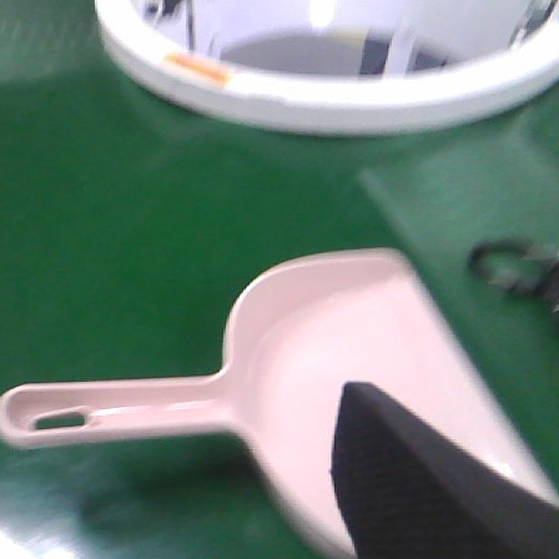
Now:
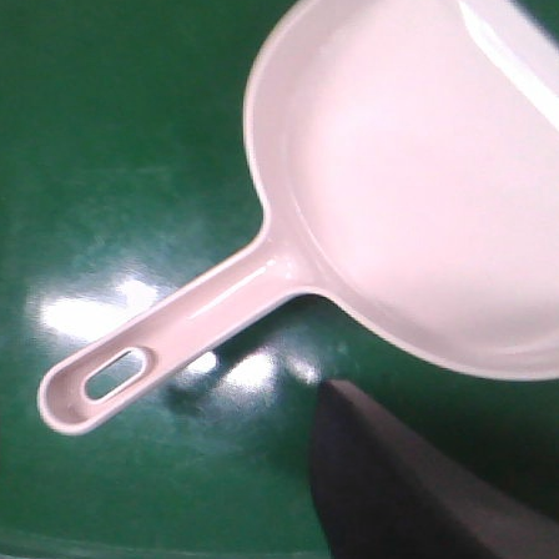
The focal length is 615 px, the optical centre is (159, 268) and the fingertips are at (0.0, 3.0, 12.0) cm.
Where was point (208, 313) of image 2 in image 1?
[150, 411]
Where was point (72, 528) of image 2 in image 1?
out of view
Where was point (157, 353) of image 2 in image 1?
[99, 419]
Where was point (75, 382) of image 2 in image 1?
[29, 413]
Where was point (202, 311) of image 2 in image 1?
[145, 407]
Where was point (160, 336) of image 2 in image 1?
[106, 410]
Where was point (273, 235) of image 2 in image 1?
[224, 381]
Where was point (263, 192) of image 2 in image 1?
[230, 351]
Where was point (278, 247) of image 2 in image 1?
[224, 392]
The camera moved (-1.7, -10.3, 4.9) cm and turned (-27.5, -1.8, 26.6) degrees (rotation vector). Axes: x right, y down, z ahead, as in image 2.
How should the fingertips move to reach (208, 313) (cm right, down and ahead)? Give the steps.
Match in image 1: (150, 411)
Lens distortion: small
Without the rotation = (150, 411) rotated by (27.5, 1.8, -26.6) degrees = (165, 105)
Shift in y = 105 - 313 = -208 px
Pixels from centre = 105 - 268 = -163 px
Depth = (focal length × move down - pixels from centre × move ahead) / shift = (615 × (-10.3) - (-163) × 4.9) / (-208) = (-6334.5 - (-798.7)) / (-208) = -5535.8 / (-208) = 26.6 cm
Right of the camera = (x - centre x) × depth / focal length = (208 - 159) × 26.6 / 615 = 2.1 cm
Down from the camera = (y - centre y) × depth / focal length = (313 - 268) × 26.6 / 615 = 1.9 cm
From the fingertips = (right, down, depth) - fingertips = (2.1, 1.9, 26.6) - (0.0, 3.0, 12.0) = (2.1, -1.1, 14.6) cm
Between the fingers? no
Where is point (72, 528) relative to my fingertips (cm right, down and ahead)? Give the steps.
Match in image 1: out of view, so can't triangulate
Depth by eye ≈ 35.1 cm
Right of the camera ≈ -4.9 cm
Down from the camera ≈ 14.7 cm
From the fingertips = (right, down, depth) - fingertips = (-4.9, 14.7, 35.1) - (0.0, 3.0, 12.0) = (-4.9, 11.7, 23.1) cm
Between the fingers? no
